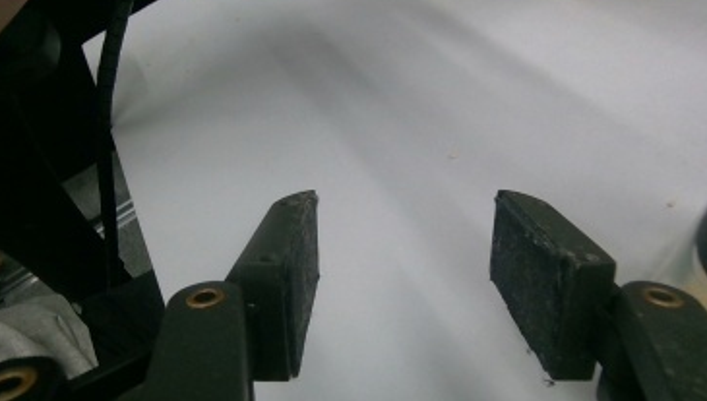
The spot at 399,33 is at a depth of 0.274 m.
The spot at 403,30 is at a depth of 0.276 m.
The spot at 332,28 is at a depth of 0.300 m.
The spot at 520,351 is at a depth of 0.149 m.
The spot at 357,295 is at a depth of 0.182 m.
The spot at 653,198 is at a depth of 0.165 m.
